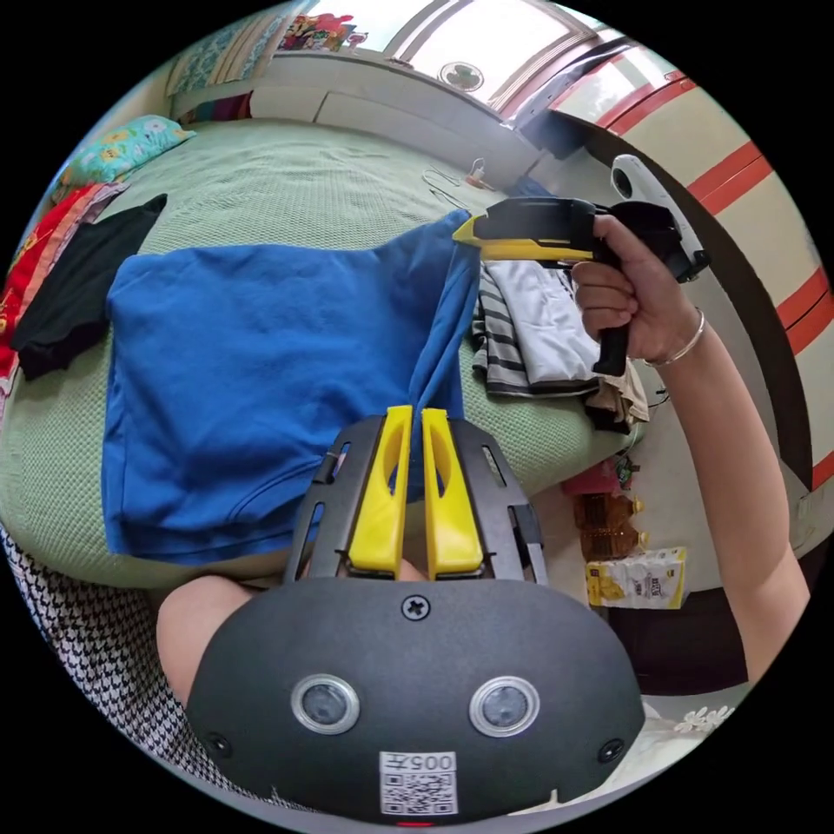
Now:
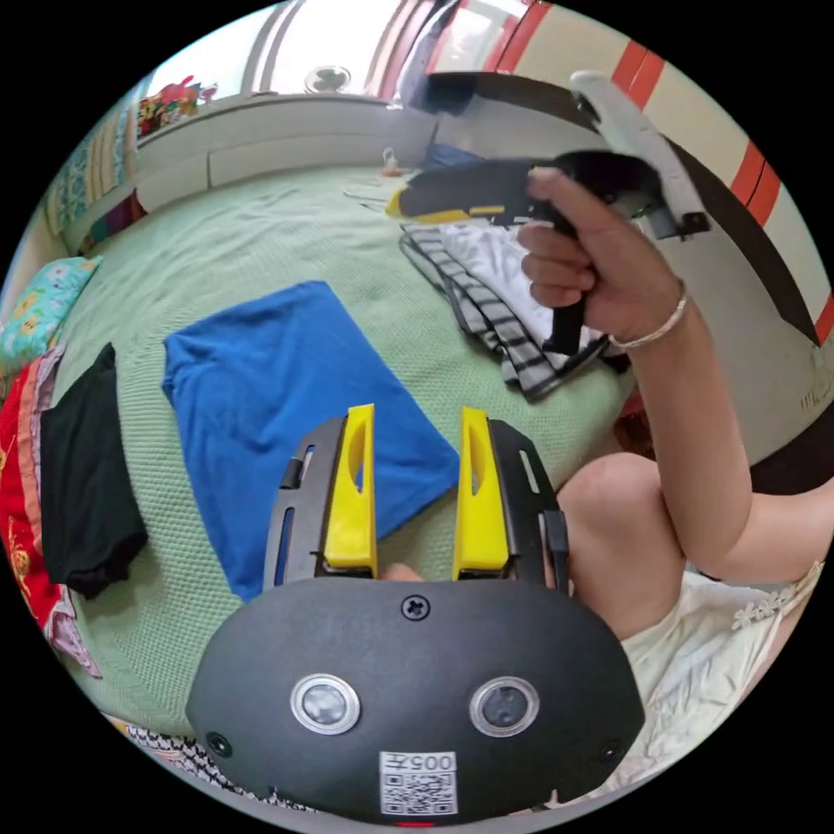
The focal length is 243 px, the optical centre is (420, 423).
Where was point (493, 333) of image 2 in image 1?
[481, 321]
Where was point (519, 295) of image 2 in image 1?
[524, 305]
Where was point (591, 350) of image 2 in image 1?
[576, 388]
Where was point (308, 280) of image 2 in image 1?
[346, 217]
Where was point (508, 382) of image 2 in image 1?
[475, 368]
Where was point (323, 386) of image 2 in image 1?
[306, 289]
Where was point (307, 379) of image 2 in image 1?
[297, 278]
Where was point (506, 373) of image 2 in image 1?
[477, 358]
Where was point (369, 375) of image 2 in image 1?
[350, 300]
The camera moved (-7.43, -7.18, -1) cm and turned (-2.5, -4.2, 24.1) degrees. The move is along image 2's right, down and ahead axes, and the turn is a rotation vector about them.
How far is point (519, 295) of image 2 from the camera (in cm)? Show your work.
Match in image 1: (524, 305)
Lens distortion: too large to triangulate
Estimated depth ≈ 40.9 cm
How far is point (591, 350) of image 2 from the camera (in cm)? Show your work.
Match in image 1: (576, 388)
Lens distortion: too large to triangulate
Estimated depth ≈ 42.2 cm
